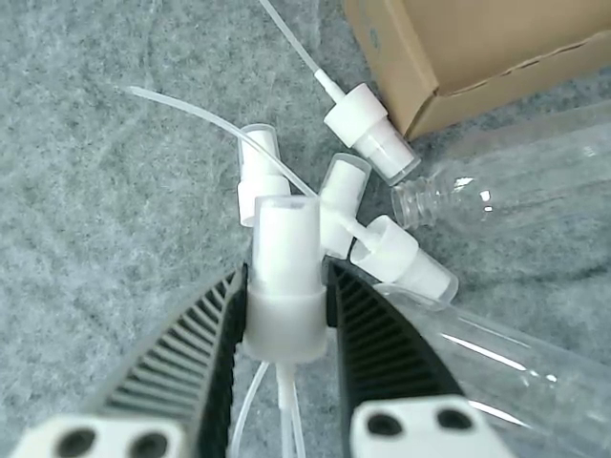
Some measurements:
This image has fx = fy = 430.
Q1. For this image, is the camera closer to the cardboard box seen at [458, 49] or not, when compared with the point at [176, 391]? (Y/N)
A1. N

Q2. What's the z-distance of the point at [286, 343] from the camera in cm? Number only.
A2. 12.4

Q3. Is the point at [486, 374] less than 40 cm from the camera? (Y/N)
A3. Y

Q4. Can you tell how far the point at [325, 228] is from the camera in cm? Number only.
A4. 16.0

